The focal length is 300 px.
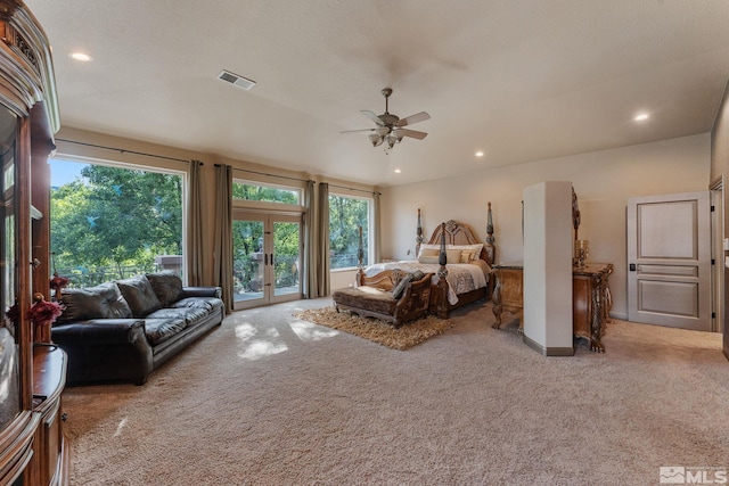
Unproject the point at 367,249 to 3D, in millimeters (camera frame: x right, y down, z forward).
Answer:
(84, 201, 8750)

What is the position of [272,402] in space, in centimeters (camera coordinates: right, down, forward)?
(-78, 136, 253)

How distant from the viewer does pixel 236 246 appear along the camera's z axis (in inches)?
234

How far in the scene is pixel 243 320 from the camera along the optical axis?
510 cm

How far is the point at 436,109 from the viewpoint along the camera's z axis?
4570mm

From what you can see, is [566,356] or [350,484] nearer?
[350,484]

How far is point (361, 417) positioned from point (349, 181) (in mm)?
6399

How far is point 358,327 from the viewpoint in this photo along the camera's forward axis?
4.55 m

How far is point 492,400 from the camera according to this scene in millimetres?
2533

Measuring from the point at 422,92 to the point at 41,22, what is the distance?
3840 millimetres

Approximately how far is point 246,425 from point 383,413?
3.41ft

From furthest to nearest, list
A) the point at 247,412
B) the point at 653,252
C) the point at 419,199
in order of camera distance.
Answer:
the point at 419,199, the point at 653,252, the point at 247,412

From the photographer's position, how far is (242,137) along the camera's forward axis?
5.11 m

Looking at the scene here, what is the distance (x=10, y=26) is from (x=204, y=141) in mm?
4386

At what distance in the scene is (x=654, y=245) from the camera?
15.4ft

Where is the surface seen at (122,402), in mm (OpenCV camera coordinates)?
(-2094, 1379, 2568)

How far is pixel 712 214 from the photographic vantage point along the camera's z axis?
13.9ft

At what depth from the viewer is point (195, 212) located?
203 inches

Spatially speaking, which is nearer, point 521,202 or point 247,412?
point 247,412

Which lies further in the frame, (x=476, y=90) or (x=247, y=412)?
(x=476, y=90)

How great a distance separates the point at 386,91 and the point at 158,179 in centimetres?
404

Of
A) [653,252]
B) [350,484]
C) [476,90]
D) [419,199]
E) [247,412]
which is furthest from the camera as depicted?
[419,199]

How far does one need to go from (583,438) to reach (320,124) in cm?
518
